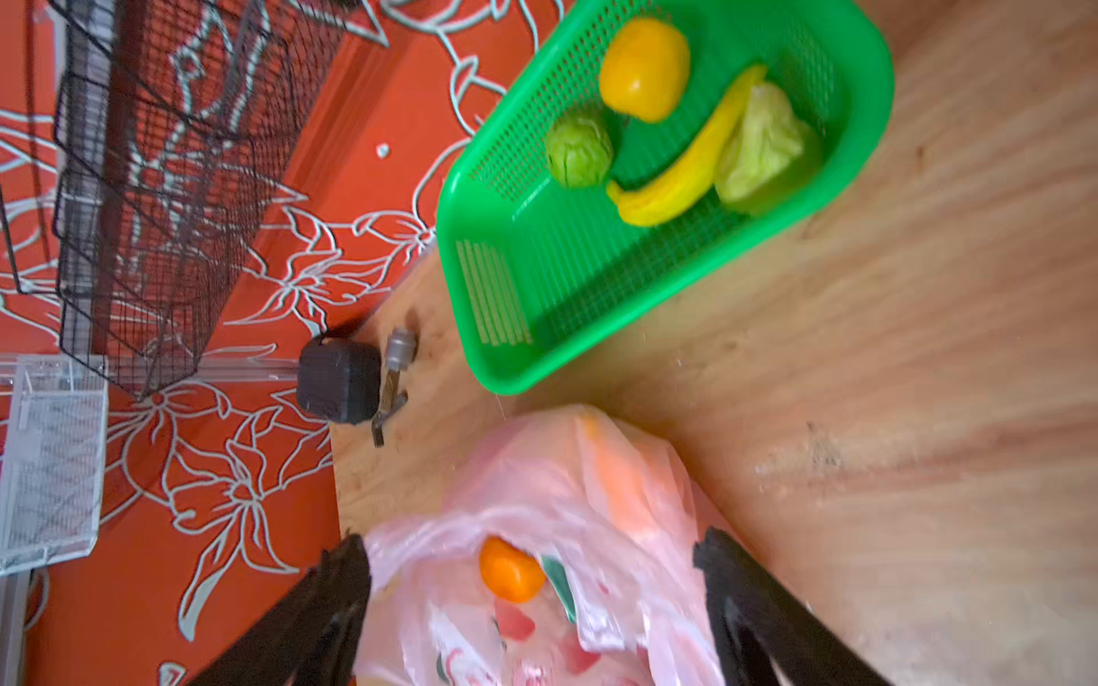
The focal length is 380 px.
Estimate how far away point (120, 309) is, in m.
0.589
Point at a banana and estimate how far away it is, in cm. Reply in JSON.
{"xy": [649, 206], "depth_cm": 35.2}
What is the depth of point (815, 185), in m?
0.216
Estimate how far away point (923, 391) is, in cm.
25.1
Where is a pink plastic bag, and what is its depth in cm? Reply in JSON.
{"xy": [569, 482], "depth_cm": 24.9}
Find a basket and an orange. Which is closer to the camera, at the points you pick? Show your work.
Basket: at (555, 272), depth ≈ 46.0 cm
Orange: at (646, 63), depth ≈ 32.2 cm
Depths: 32.2 < 46.0
Closer to the camera: orange
